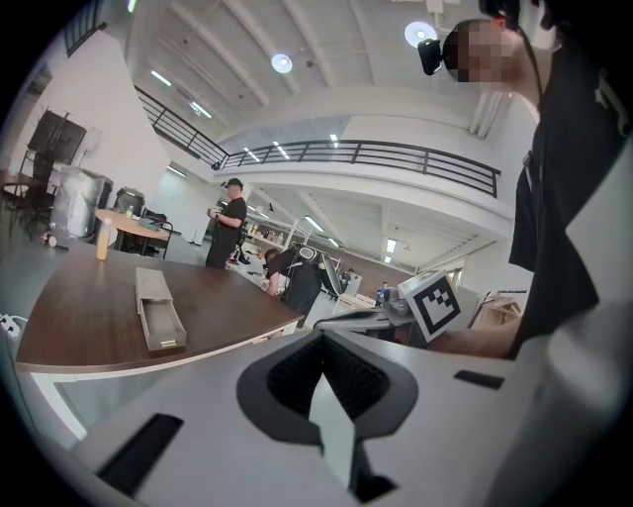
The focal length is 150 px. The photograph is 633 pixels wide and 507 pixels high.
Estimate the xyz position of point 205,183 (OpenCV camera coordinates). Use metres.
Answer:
(-4.514, -2.832, 4.765)

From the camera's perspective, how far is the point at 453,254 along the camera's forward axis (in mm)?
2924

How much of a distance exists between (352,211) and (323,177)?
138.7cm

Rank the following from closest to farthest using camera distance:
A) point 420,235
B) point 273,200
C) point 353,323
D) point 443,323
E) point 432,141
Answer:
point 443,323
point 353,323
point 432,141
point 420,235
point 273,200

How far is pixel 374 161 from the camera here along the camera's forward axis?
7.711 ft

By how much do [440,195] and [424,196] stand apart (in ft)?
0.772

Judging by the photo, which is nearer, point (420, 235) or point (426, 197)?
point (426, 197)

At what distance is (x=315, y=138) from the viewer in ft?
14.728

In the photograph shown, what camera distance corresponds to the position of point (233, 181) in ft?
5.834

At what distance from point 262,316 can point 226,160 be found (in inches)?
239.81

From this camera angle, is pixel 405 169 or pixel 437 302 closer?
pixel 437 302

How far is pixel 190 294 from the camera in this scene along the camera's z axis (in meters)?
0.574

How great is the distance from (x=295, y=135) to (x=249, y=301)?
596.9 centimetres

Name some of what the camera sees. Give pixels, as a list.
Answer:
- box (149, 285)

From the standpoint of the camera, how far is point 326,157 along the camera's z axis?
111.04 inches

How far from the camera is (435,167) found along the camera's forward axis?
6.286 feet

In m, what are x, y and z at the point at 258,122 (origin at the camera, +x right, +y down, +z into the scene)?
(-2.227, -4.893, 4.219)

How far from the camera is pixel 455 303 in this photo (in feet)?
0.457
